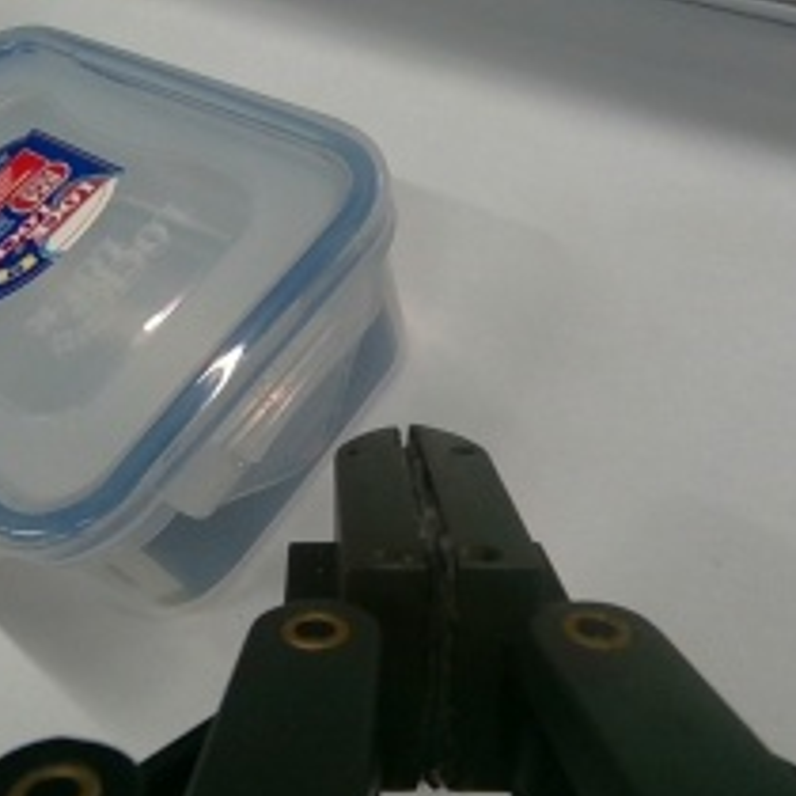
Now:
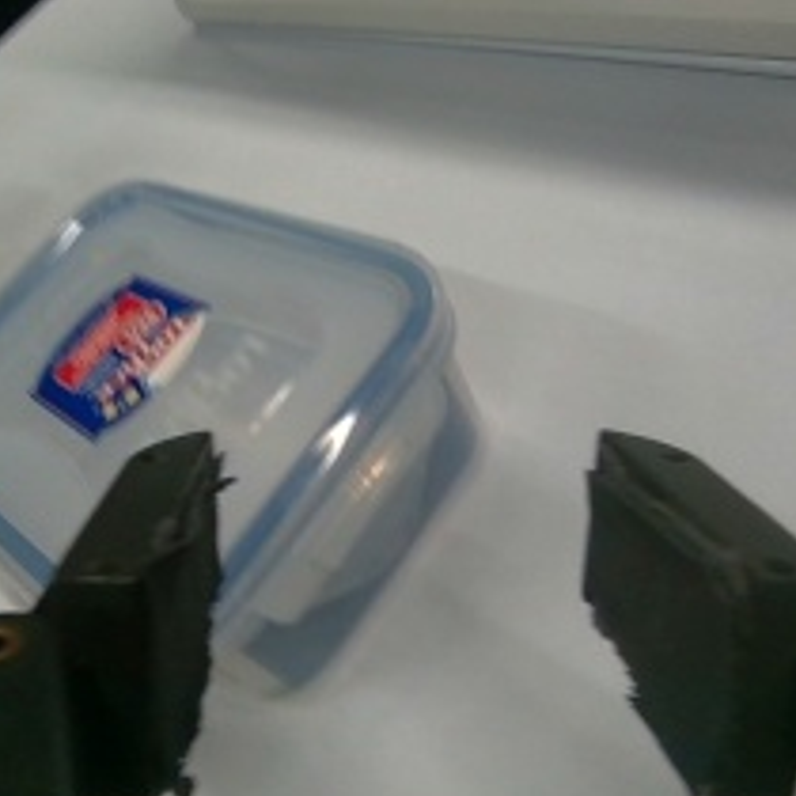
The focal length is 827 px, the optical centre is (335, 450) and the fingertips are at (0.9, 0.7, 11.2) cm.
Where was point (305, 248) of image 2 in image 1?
[236, 115]
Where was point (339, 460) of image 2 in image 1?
[266, 346]
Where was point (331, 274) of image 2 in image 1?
[266, 145]
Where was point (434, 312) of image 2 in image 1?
[376, 199]
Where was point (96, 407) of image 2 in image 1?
out of view
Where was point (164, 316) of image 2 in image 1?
[69, 178]
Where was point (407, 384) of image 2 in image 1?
[347, 269]
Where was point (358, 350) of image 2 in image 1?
[292, 229]
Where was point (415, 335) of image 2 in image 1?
[355, 219]
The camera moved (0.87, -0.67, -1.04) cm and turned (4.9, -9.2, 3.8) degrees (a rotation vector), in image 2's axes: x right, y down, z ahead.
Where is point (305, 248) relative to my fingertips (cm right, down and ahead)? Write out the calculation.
In image 1: (236, 115)
Lens distortion: small
Without the rotation = (236, 115) rotated by (-4.9, 9.2, -3.8) degrees = (351, 200)
Shift in y = 200 − 248 = -48 px
Pixels from centre = 200 − 450 = -250 px
Depth = (focal length × move down − pixels from centre × move ahead) / shift = (827 × (-0.67) − (-250) × (-1.04)) / (-48) = (-554.09 − 260) / (-48) = -814.09 / (-48) = 17.0 cm
Right of the camera = (x − centre x) × depth / focal length = (305 − 335) × 17.0 / 827 = -0.6 cm
Down from the camera = (y − centre y) × depth / focal length = (248 − 450) × 17.0 / 827 = -4.2 cm
From the fingertips = (right, down, depth) − fingertips = (-0.6, -4.2, 17.0) − (0.9, 0.7, 11.2) = (-1.5, -4.9, 5.8) cm
If I closed now, would that point be between the fingertips? no
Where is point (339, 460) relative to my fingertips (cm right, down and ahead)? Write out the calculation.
In image 1: (266, 346)
Lens distortion: small
Without the rotation = (266, 346) rotated by (-4.9, 9.2, -3.8) degrees = (395, 418)
Shift in x = 395 − 339 = 56 px
Pixels from centre = 395 − 335 = 60 px
Depth = (focal length × move right − pixels from centre × move ahead) / shift = (827 × 0.87 − 60 × (-1.04)) / 56 = (719.49 − (-62.4)) / 56 = 781.89 / 56 = 14.0 cm
Right of the camera = (x − centre x) × depth / focal length = (339 − 335) × 14.0 / 827 = 0.1 cm
Down from the camera = (y − centre y) × depth / focal length = (460 − 450) × 14.0 / 827 = 0.2 cm
From the fingertips = (right, down, depth) − fingertips = (0.1, 0.2, 14.0) − (0.9, 0.7, 11.2) = (-0.8, -0.5, 2.8) cm
If I closed now, would that point be between the fingertips? no
